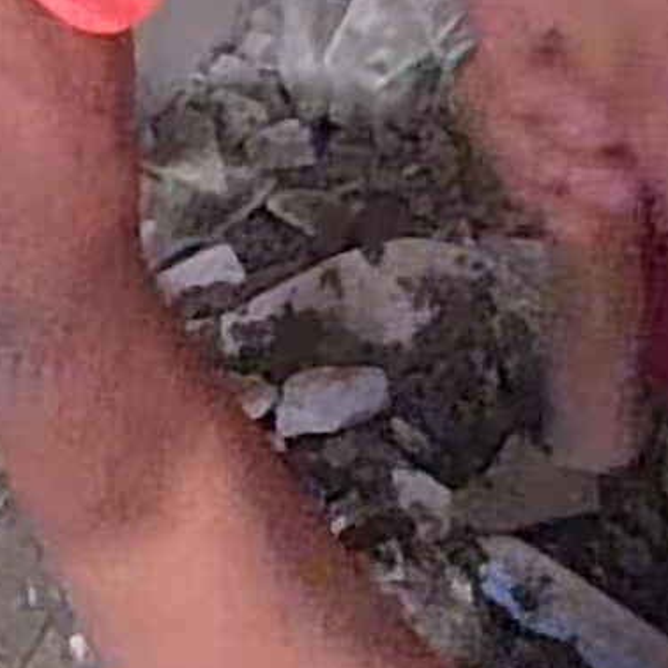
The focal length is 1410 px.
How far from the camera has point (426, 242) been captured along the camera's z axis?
78.8cm

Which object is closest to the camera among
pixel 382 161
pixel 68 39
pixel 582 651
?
pixel 68 39

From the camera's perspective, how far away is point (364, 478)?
0.743 meters

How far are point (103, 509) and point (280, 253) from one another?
1.528ft

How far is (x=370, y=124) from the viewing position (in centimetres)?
82.7

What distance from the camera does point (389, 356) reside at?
769 millimetres

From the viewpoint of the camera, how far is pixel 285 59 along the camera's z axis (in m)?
0.826

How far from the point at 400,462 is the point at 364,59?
247 millimetres

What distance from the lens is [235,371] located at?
29.34 inches

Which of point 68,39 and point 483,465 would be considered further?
point 483,465

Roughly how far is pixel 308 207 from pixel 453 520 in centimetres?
19.1

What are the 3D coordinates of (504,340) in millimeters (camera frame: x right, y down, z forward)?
(93, 4, 783)

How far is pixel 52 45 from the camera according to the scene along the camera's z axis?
29.7 cm

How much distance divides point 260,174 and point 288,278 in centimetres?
7.1

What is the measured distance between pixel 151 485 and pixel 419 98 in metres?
0.563

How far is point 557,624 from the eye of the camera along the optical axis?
73.4 cm

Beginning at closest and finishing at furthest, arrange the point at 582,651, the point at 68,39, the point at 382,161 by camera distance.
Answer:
the point at 68,39 → the point at 582,651 → the point at 382,161

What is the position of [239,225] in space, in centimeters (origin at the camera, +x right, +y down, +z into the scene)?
(-5.2, -5.9, 77.3)

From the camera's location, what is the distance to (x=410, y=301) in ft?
2.553

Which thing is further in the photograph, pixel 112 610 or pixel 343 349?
pixel 343 349

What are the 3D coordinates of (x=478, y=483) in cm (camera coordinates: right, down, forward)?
(7.6, 8.0, 75.5)

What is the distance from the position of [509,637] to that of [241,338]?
20.9cm
